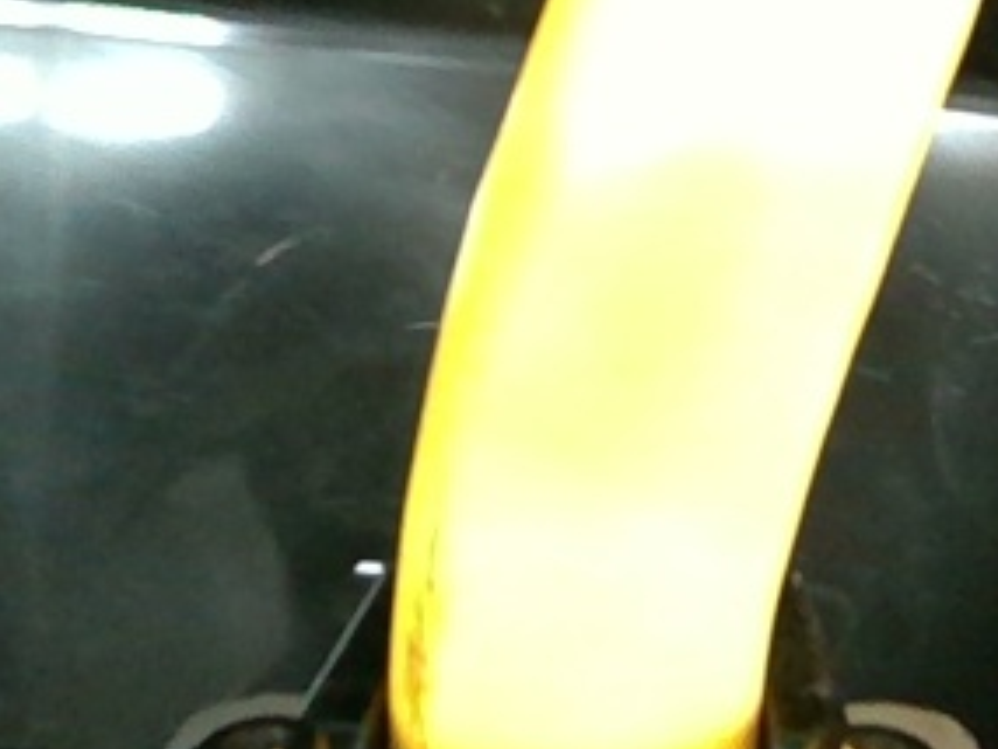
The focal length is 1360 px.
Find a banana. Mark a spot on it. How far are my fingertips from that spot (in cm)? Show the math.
Where the fingertips would meet: at (591, 692), depth ≈ 16.4 cm
Banana: at (702, 341), depth ≈ 11.0 cm
Ahead = object depth − fingertip depth = 11.0 − 16.4 = -5.4 cm
Right of the fingertips ≈ 1.2 cm
Down from the fingertips ≈ -4.9 cm
Straight-line distance = √(ahead² + right² + down²) = √((-5.4)² + 1.2² + (-4.9)²) = 7.4 cm
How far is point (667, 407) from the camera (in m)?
0.111
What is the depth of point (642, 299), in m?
0.109
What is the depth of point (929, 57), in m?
0.112
